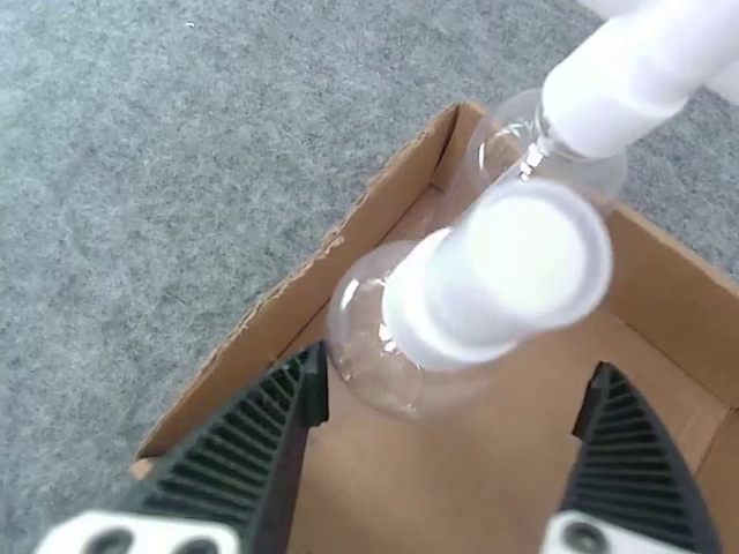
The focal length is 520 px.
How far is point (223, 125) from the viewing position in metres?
0.27

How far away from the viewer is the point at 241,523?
82 millimetres

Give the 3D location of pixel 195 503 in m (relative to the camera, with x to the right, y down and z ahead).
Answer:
(-0.029, 0.036, 0.083)

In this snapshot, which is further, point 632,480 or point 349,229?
point 349,229

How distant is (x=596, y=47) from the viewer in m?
0.13

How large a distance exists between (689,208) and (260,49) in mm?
253

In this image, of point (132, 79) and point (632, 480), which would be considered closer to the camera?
point (632, 480)

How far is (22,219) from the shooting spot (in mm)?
241

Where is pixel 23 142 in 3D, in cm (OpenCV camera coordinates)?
(-17.5, -6.7, 25.5)

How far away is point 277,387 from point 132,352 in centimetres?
13.8

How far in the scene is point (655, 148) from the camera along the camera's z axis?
297mm

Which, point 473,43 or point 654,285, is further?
point 473,43

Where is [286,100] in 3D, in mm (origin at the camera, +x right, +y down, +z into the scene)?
(-50, -95, 279)

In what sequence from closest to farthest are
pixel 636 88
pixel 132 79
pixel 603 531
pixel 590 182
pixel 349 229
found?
pixel 603 531 → pixel 636 88 → pixel 590 182 → pixel 349 229 → pixel 132 79

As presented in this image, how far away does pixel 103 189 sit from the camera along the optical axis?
0.25 m

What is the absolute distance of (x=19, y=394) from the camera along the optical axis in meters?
0.21

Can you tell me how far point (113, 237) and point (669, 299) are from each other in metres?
0.25

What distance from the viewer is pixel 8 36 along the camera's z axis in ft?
0.92

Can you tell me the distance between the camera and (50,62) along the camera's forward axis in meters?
0.28

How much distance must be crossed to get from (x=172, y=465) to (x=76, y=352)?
6.41 inches

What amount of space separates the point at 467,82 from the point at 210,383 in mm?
216

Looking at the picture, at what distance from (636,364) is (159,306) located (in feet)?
0.73

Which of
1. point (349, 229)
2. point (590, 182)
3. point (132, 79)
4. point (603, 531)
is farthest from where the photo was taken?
point (132, 79)
